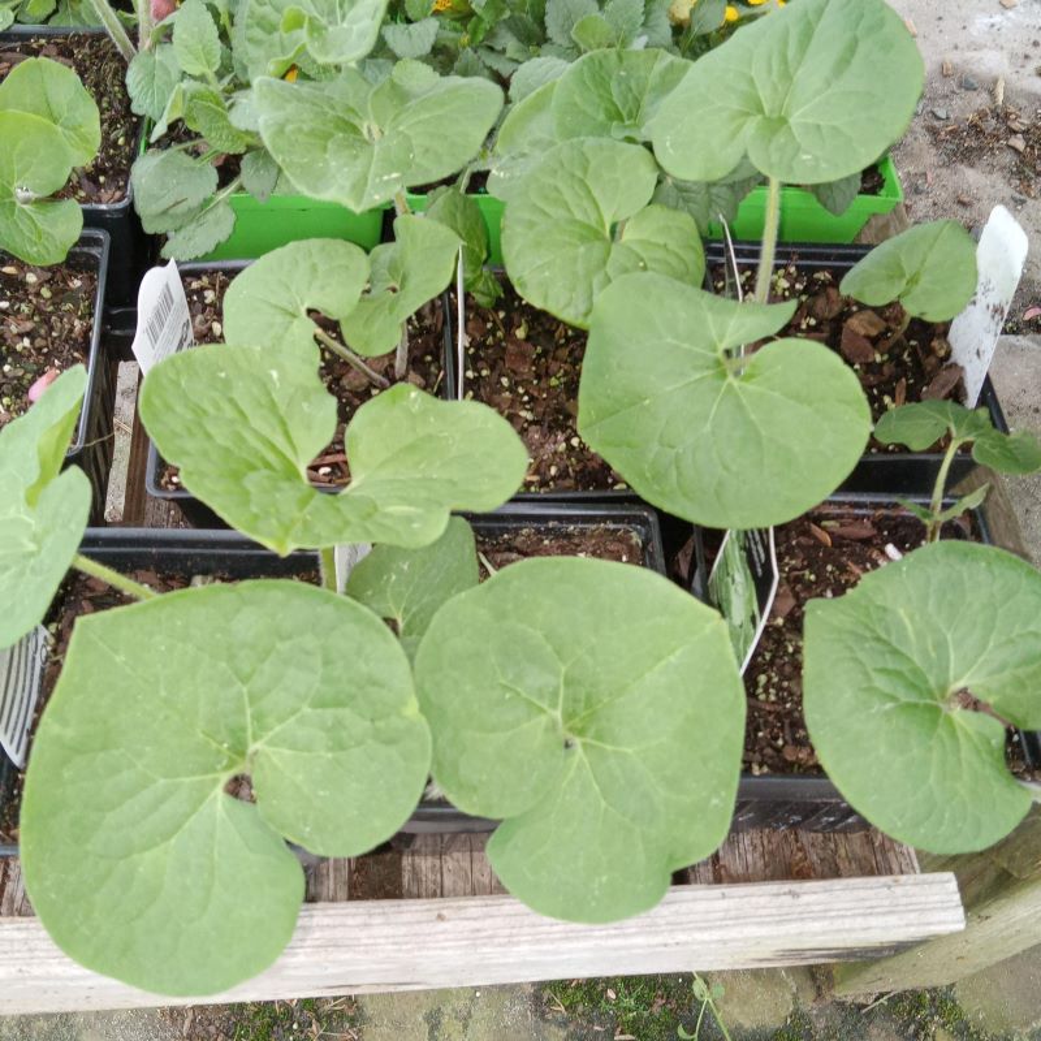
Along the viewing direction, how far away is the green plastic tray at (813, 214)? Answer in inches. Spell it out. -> twenty-five inches
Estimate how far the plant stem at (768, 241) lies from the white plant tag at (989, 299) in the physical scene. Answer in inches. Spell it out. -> four inches
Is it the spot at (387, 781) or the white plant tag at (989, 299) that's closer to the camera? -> the spot at (387, 781)
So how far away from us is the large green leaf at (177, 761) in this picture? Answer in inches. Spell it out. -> sixteen inches
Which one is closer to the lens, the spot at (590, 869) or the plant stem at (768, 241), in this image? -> the spot at (590, 869)
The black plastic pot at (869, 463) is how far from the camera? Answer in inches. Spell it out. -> twenty-three inches
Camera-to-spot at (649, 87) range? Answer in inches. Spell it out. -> twenty-one inches
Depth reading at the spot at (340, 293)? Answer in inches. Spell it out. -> twenty inches
